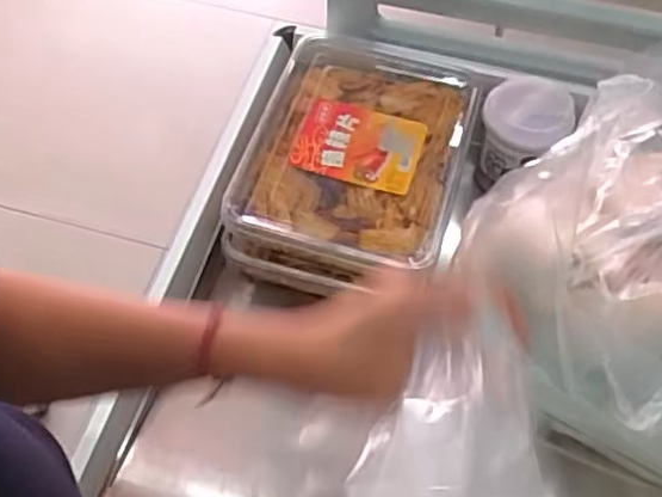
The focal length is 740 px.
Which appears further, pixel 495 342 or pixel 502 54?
pixel 502 54

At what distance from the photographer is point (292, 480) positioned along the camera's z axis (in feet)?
1.488

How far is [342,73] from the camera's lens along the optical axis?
0.817m

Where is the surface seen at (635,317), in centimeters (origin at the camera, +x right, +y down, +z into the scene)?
(22.2, 5.0, 53.9)

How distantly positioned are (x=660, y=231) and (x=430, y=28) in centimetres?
39.2

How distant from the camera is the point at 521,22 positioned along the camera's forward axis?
2.654 ft

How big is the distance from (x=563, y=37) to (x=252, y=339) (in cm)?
57.9

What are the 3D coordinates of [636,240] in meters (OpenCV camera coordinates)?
(0.231, -0.006, 0.560)

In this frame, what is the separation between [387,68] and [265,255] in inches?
9.93

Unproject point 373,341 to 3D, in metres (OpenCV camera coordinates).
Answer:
(0.022, 0.048, 0.380)

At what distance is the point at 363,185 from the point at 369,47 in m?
0.192

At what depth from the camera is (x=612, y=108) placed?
387mm

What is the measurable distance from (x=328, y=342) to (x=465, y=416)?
98 mm

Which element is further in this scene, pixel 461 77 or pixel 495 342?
pixel 461 77

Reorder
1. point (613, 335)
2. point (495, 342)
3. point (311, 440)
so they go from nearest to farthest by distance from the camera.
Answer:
point (495, 342)
point (311, 440)
point (613, 335)

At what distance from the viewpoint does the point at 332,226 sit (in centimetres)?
70.2

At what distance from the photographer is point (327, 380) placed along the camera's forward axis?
0.393 metres

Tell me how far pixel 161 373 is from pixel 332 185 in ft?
1.199

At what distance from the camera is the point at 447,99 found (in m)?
0.785

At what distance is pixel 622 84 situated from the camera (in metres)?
0.392

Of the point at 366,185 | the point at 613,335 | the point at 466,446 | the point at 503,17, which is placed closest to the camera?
the point at 466,446

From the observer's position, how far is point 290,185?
724 mm
